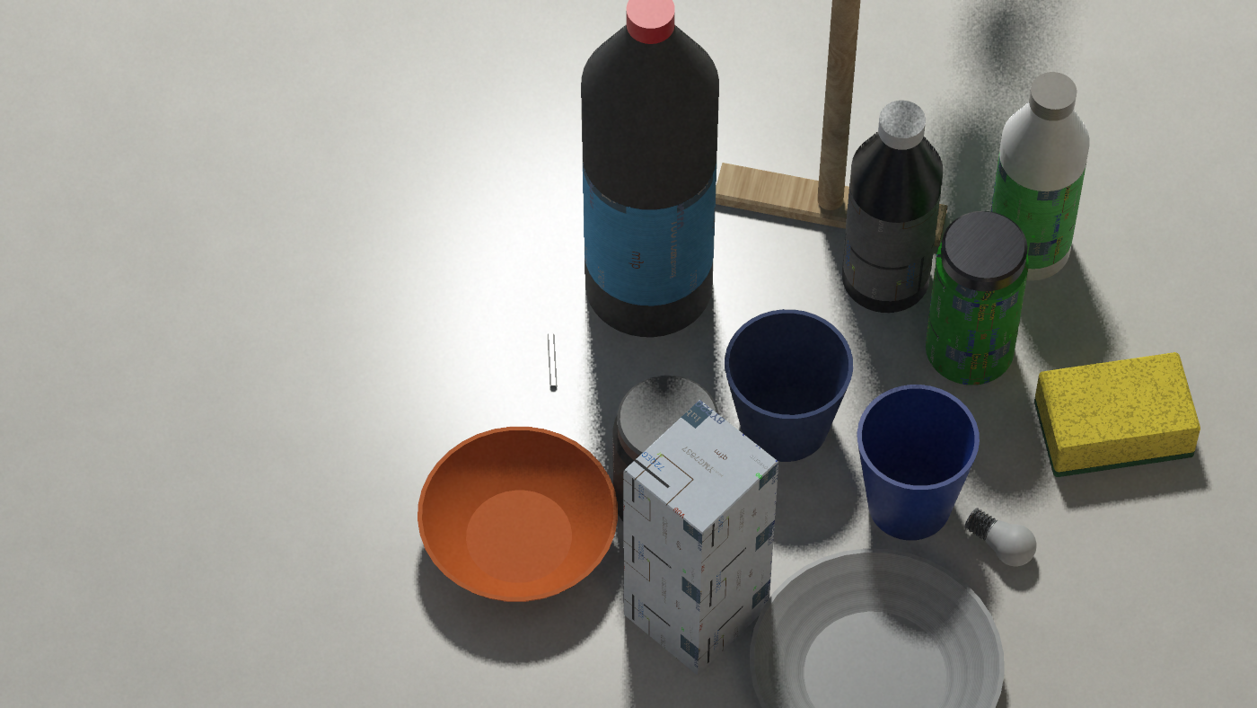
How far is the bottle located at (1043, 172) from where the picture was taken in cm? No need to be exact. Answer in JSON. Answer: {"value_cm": 245}
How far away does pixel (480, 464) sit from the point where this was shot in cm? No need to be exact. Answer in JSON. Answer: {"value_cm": 246}
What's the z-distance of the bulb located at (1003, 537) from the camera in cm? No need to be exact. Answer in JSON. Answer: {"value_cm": 242}
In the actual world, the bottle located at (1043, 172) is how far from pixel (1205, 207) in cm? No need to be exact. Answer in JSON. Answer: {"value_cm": 19}
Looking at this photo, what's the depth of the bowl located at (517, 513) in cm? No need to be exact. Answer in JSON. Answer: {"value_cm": 246}
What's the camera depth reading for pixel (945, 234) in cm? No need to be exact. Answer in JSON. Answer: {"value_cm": 242}
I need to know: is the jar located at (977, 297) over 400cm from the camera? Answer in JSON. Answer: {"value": false}
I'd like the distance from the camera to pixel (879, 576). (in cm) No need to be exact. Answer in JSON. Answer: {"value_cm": 242}
